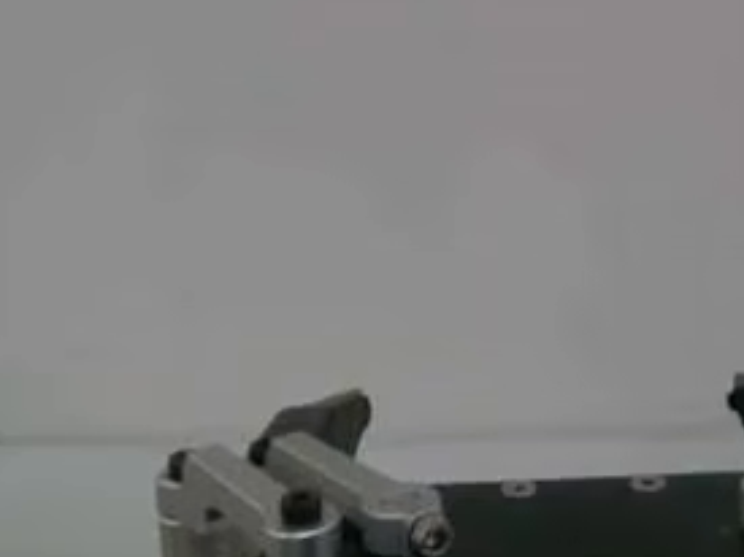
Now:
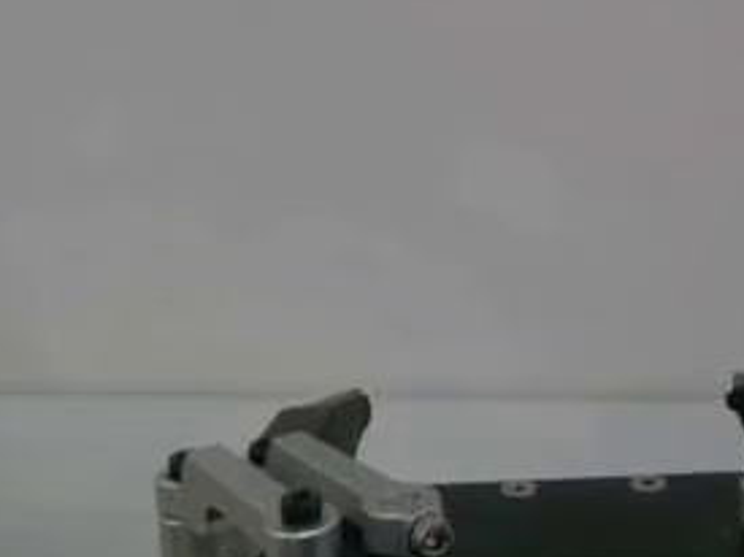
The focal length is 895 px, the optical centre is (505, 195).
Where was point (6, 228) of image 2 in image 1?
[37, 280]
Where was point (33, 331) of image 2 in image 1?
[65, 381]
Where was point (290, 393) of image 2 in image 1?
hidden
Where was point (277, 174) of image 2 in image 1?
[303, 221]
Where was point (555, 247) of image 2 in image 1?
[581, 287]
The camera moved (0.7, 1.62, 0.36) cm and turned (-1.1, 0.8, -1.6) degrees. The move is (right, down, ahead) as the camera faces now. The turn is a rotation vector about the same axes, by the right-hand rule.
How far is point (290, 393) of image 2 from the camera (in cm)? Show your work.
In image 1: hidden, so can't triangulate
Depth by eye ≈ 62.6 cm
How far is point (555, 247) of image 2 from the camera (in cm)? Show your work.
In image 1: (581, 287)
Lens distortion: small
With the camera's turn undone = (581, 287) rotated by (1.1, -0.8, 1.6) degrees = (566, 271)
Disparity in y = 271 − 247 = 24 px
Pixels from centre = 271 − 195 = 76 px
Depth = (focal length × move down − pixels from centre × move ahead) ÷ disparity = (895 × 1.62 − 76 × 0.36) ÷ 24 = (1449.9 − 27.36) ÷ 24 = 1422.54 ÷ 24 = 59.3 cm
